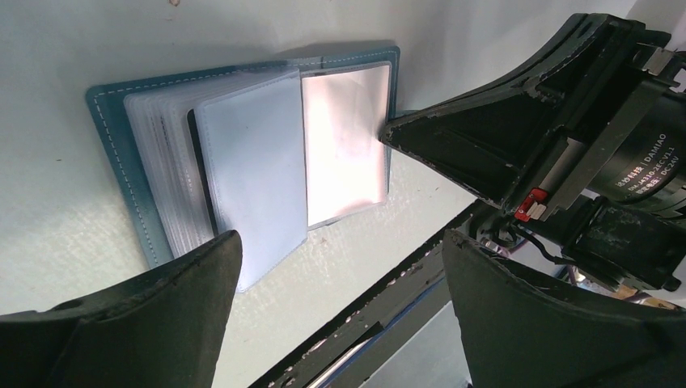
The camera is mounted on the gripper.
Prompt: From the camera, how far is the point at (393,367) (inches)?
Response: 16.5in

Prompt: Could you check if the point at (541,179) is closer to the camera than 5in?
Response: no

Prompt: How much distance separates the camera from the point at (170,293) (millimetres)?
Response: 88mm

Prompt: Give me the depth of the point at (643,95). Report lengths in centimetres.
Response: 14.4cm

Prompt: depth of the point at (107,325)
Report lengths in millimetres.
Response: 65mm

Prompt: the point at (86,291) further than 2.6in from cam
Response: yes

